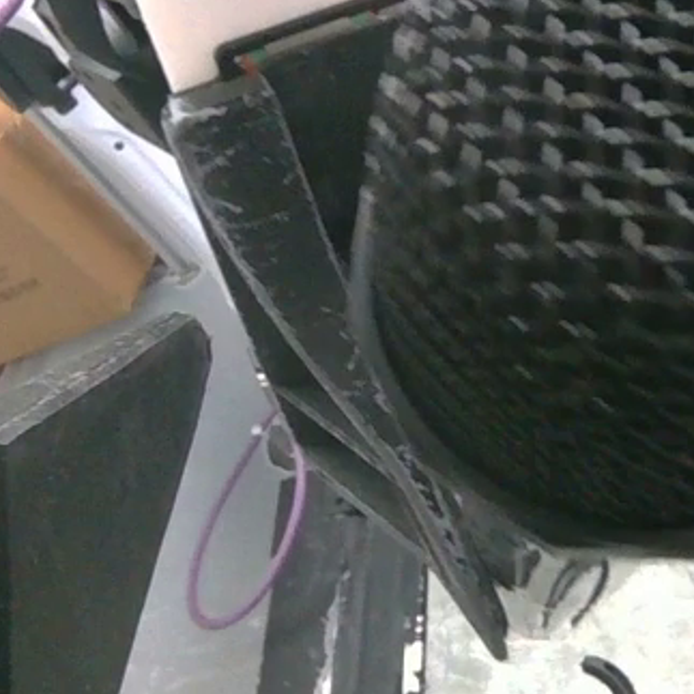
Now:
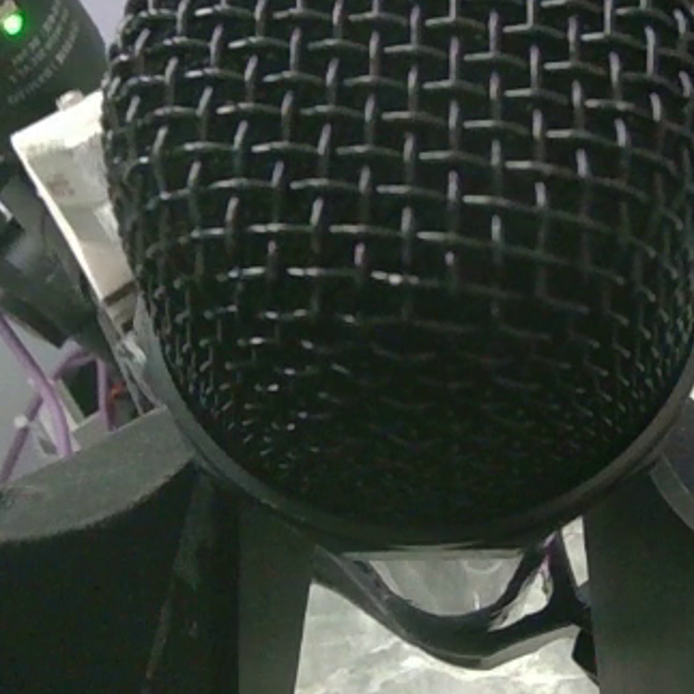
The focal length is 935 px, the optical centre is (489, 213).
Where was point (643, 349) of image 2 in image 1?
on the gripper
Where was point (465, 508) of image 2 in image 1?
on the gripper
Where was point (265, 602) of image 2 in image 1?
on the gripper
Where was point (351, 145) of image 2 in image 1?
moved
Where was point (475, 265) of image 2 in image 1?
moved
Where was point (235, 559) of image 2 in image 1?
on the gripper
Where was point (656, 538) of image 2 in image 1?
on the gripper
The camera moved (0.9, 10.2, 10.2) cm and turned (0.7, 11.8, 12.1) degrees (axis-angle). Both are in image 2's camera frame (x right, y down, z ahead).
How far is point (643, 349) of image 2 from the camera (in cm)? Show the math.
Match in image 1: it moves with the camera, so can't triangulate
Depth ≈ 7.8 cm
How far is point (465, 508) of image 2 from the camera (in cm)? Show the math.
Match in image 1: it moves with the camera, so can't triangulate
Depth ≈ 8.1 cm
